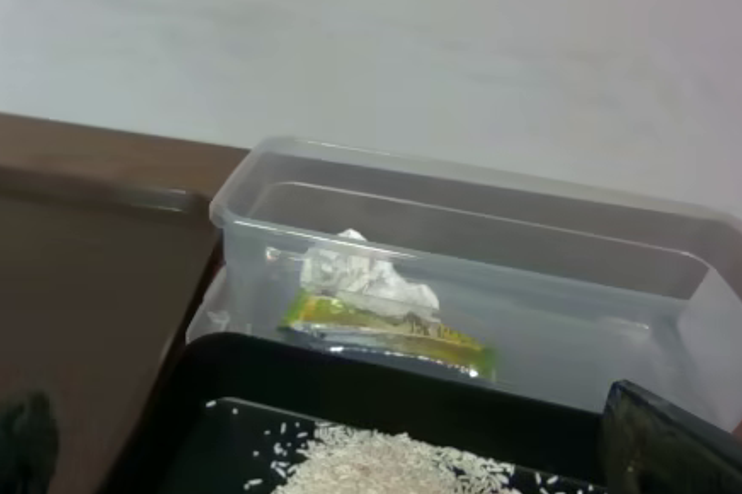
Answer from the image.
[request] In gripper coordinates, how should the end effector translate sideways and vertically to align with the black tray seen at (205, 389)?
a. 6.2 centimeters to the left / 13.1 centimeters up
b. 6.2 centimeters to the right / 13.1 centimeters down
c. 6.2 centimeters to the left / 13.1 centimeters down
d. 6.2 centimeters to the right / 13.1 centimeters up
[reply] c
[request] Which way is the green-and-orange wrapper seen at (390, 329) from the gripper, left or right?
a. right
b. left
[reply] a
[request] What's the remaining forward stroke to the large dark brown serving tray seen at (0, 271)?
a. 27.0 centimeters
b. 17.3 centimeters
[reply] a
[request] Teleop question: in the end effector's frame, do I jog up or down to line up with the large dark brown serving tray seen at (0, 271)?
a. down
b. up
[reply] a
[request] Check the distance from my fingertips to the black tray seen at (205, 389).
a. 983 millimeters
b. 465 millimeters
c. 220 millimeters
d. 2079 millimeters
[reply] c
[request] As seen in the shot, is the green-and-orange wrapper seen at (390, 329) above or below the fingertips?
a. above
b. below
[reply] a
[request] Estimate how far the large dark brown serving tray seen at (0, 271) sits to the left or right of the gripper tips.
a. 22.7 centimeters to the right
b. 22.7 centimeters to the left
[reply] b
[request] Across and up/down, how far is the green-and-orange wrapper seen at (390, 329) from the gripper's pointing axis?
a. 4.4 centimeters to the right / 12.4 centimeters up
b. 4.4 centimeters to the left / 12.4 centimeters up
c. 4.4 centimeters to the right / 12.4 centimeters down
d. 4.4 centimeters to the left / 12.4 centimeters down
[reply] c
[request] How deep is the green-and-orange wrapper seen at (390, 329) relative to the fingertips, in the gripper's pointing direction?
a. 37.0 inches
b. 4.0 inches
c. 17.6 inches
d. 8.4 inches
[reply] d
